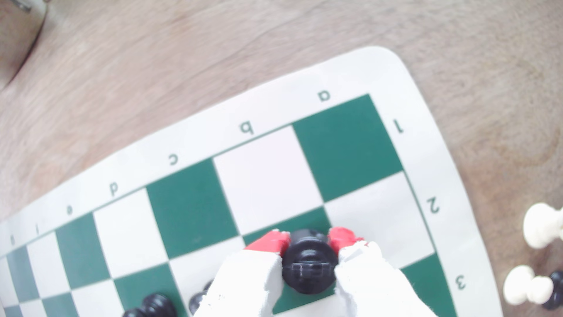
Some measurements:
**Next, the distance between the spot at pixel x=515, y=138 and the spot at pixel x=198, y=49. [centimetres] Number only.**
16.4

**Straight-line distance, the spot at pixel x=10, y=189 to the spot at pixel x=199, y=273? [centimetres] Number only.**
16.5

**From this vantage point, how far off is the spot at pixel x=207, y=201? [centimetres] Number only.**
15.4

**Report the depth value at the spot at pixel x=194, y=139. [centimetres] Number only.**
16.0

